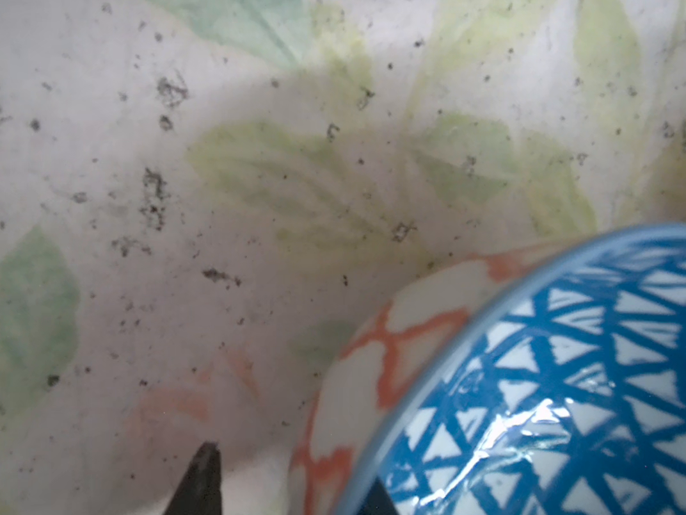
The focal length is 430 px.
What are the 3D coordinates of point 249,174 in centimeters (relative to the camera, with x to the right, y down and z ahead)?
(-2.2, -1.8, 9.7)

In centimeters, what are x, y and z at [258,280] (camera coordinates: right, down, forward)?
(-2.1, 0.5, 10.3)

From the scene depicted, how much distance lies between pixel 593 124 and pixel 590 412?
78 mm

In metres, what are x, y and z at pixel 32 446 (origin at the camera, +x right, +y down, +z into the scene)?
(-0.068, 0.039, 0.088)

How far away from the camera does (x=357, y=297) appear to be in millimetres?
117

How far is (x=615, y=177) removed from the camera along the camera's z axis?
0.496 ft

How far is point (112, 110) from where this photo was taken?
81mm

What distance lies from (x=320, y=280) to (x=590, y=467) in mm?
88

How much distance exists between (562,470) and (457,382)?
0.129 ft

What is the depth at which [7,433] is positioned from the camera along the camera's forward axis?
0.09 metres

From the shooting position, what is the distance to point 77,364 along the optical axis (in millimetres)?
89

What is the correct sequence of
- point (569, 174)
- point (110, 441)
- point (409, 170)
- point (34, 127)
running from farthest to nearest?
point (569, 174) > point (409, 170) > point (110, 441) > point (34, 127)

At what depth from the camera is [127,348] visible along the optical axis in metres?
0.09

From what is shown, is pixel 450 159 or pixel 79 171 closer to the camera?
pixel 79 171

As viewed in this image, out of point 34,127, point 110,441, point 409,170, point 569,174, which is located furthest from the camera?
point 569,174

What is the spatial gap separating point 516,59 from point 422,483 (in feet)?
0.36

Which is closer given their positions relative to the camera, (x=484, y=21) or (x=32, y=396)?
(x=32, y=396)

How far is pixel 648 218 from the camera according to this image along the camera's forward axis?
16.3 cm

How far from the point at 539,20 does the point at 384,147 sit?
5.8 cm

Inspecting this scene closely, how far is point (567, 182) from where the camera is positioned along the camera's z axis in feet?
0.47

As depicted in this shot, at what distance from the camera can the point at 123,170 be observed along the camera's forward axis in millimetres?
84

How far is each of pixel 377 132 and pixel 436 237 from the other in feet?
0.11

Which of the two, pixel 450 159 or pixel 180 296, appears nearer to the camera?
pixel 180 296
